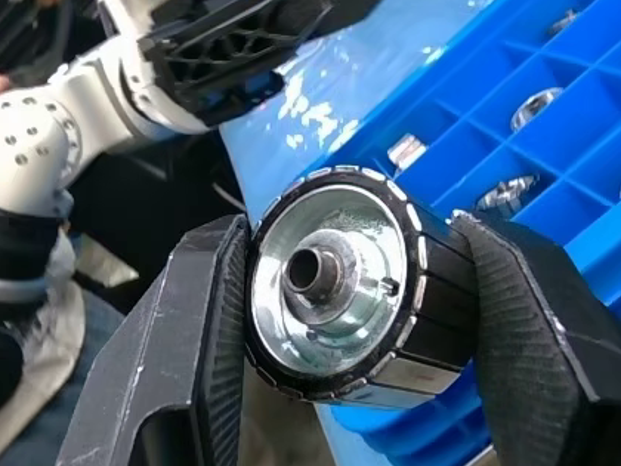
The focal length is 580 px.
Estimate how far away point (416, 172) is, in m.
0.325
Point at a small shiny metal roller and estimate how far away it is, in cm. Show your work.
Location: (537, 101)
Edges: (511, 128), (552, 87)
Apparent size = sqrt((552 - 511)^2 + (128 - 87)^2) = 58 px
True size ≈ 2.9 cm
Distance = focal length * true size / apparent size = 580 * 2.9 / 58 = 29.0 cm
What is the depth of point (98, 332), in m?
0.765
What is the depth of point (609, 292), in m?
0.176
